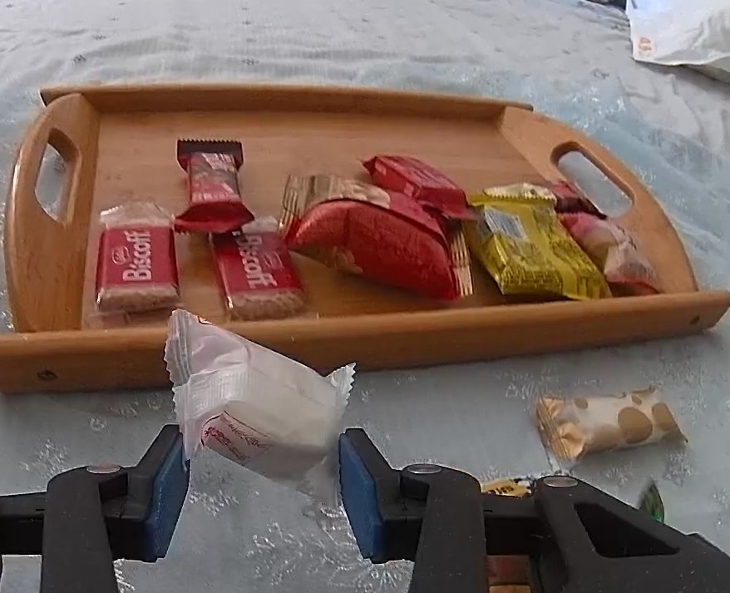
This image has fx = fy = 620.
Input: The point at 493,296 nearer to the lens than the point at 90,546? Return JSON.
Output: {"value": false}
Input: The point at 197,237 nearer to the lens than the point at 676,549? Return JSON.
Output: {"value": false}
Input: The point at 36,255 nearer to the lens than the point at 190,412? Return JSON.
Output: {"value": false}
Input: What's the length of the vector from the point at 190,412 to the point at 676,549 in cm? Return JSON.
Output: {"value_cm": 10.8}
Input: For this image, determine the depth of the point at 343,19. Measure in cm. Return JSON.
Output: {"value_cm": 72.3}
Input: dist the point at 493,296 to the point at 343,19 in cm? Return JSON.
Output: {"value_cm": 55.1}
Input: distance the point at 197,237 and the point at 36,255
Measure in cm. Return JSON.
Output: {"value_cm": 8.2}
